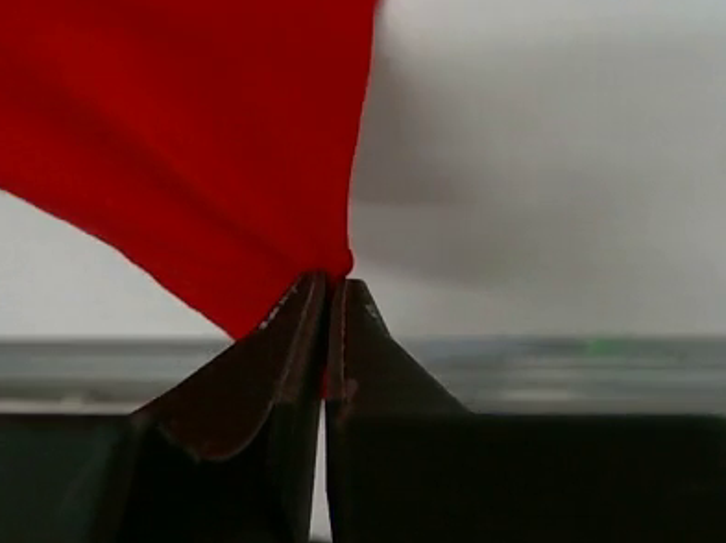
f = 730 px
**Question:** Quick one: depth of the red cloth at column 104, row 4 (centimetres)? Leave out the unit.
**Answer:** 21.8

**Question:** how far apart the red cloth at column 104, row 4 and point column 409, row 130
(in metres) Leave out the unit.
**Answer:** 0.103

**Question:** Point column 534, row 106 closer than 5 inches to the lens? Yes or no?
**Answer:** no

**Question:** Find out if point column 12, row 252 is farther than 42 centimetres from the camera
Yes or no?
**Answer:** no

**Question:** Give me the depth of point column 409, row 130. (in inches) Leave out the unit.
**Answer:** 9.2

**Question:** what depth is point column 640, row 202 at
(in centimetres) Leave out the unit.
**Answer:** 23.7

